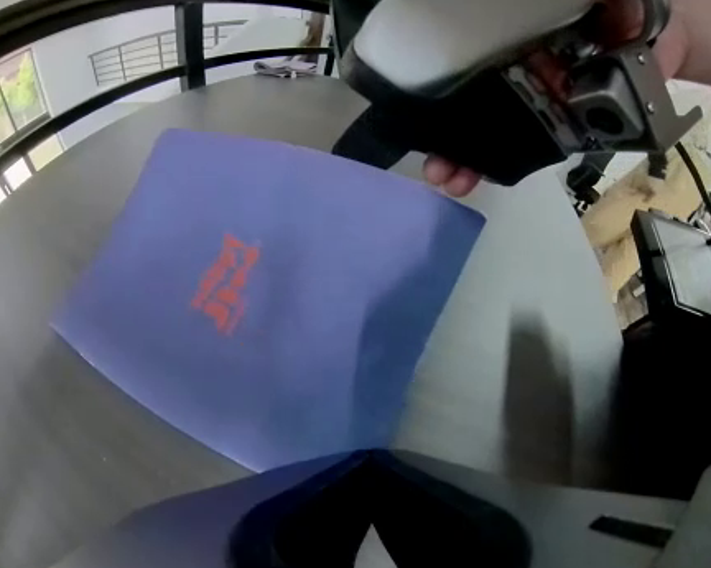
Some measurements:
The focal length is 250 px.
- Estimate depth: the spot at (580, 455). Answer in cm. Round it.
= 11
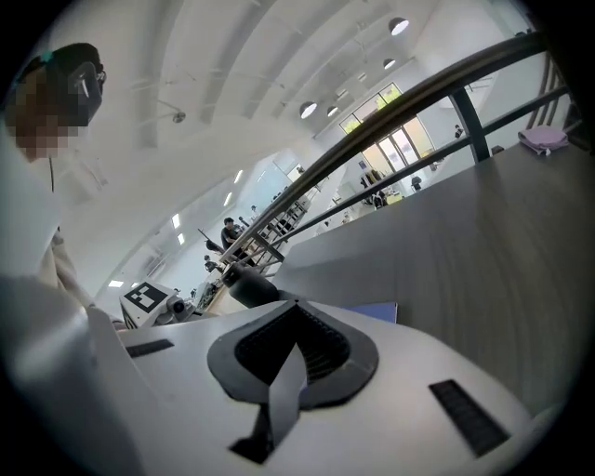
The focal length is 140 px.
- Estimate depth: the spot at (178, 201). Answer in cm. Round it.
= 204
